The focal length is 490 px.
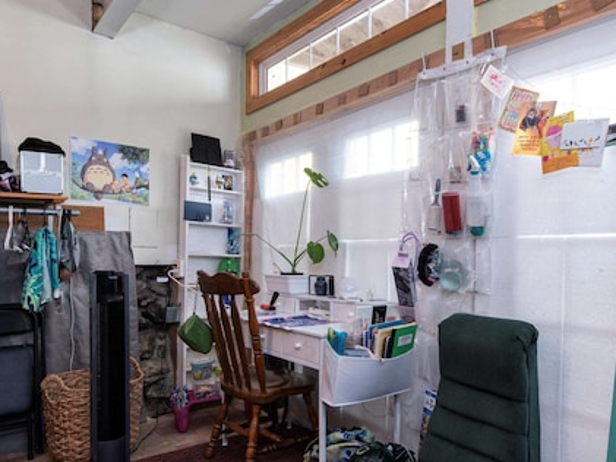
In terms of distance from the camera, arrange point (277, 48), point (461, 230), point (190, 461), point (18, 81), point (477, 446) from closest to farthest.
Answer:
1. point (477, 446)
2. point (461, 230)
3. point (190, 461)
4. point (18, 81)
5. point (277, 48)

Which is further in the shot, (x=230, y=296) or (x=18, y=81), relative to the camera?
(x=18, y=81)

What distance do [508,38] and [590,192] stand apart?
2.64ft

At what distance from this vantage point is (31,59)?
3.29 m

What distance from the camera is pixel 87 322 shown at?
323 centimetres

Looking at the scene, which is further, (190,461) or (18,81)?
(18,81)

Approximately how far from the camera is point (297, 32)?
3.68 meters

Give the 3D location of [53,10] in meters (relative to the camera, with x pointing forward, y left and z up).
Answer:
(3.38, 1.75, 1.51)

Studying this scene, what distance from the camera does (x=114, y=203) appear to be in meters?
3.54

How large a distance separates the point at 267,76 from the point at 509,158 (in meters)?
2.49

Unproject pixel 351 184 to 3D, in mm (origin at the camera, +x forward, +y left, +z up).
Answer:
(3110, -278, 291)

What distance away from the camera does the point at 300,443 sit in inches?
117

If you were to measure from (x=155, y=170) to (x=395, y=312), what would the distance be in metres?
2.17

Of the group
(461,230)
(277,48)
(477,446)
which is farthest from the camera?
(277,48)

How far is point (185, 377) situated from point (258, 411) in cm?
127

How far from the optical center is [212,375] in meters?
3.75

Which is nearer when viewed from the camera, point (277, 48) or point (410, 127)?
point (410, 127)

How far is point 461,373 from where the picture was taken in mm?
1984

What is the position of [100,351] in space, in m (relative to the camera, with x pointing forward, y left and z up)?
(2.40, 1.04, -0.61)

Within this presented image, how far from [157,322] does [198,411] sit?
2.46ft

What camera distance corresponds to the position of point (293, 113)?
3643 mm

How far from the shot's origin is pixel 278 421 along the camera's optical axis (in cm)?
313

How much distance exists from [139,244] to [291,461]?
1.91 metres
